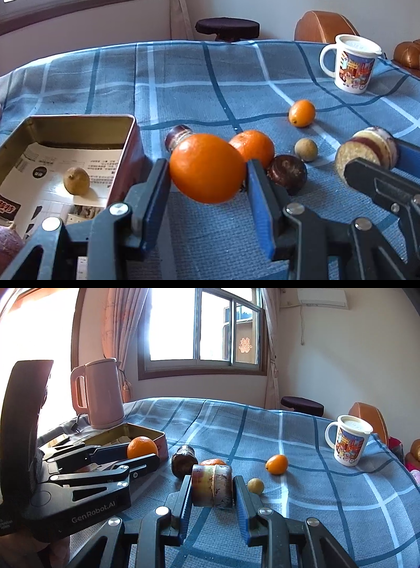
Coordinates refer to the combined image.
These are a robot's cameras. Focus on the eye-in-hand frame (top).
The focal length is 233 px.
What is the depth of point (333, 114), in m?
0.326
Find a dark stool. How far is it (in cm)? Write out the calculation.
Pixel: (227, 28)
Edges: (195, 26), (259, 32)
Span in the image = √((259 - 195)² + (32 - 26)²) = 64 px
True span ≈ 59.1 cm
Distance = focal length · true span / span in the image = 233 · 59.1 / 64 = 215.2 cm
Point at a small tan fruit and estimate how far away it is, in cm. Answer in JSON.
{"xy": [305, 149], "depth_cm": 23.0}
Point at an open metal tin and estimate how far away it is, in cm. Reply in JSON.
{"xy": [35, 121], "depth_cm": 22.5}
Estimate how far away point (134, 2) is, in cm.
173.6
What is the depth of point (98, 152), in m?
0.241
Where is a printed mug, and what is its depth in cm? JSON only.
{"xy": [353, 64], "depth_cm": 36.6}
